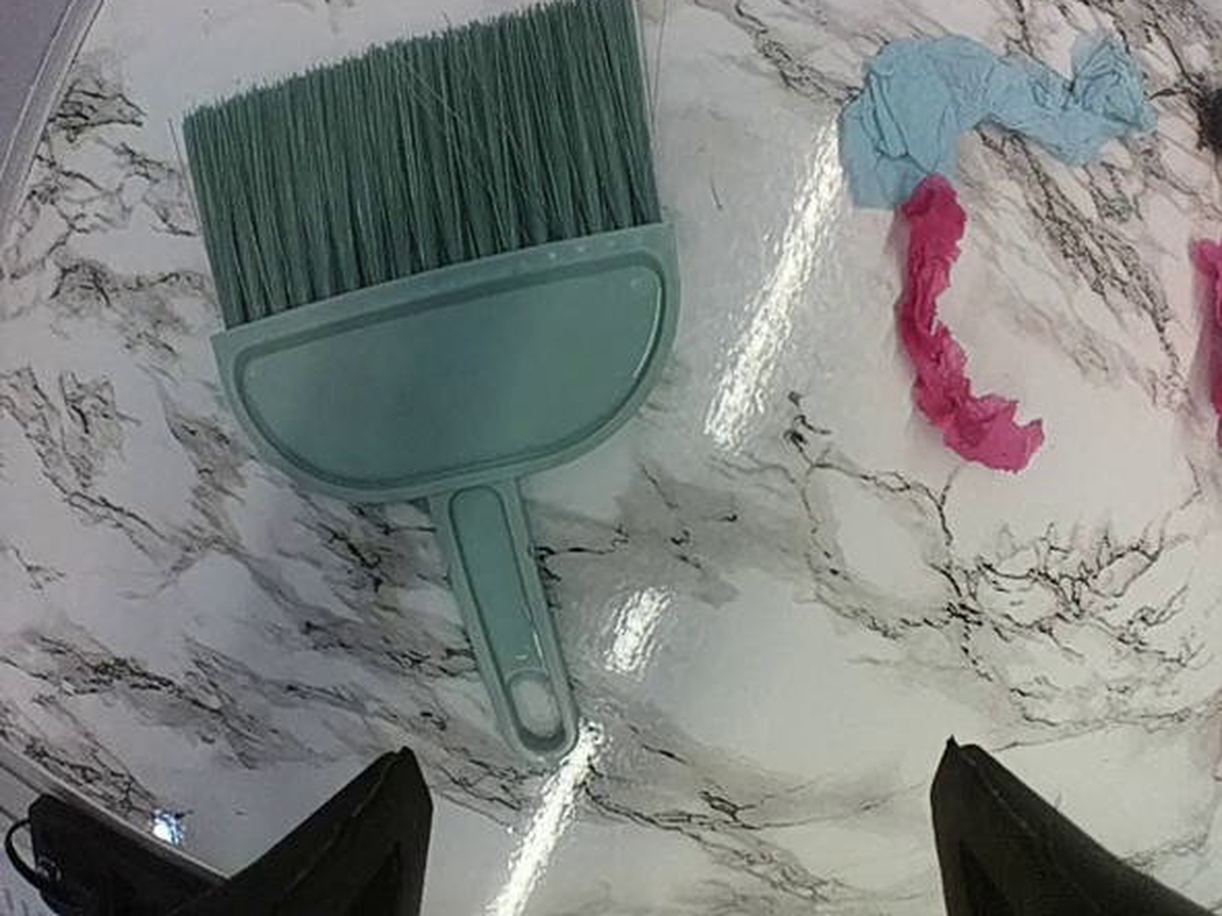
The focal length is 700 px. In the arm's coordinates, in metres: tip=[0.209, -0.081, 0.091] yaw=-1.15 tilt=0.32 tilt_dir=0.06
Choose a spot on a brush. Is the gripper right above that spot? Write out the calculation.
Brush: at (445, 317)
Going straight down, the gripper lands at: (642, 594)
Gap right in the image ≈ -0.045 m
Gap up in the image ≈ 0.073 m
Image right, in the arm's axes = (cos(yaw), sin(yaw)) = (cos(-1.15), sin(-1.15)) = (0.408, -0.913)
Image up, in the arm's axes = (-sin(yaw), cos(yaw)) = (0.913, 0.408)
Move = gap right × image right + gap up × image up = -0.045 × (0.408, -0.913) + 0.073 × (0.913, 0.408) = (0.048, 0.071) m
Target = tip + move = (0.209, -0.081) + (0.048, 0.071) = (0.257, -0.010) m
Distance to move = √(0.048² + 0.071²) = 0.086 m
Lined up (within 0.02 m)? 0.086 ≥ 0.02, so no
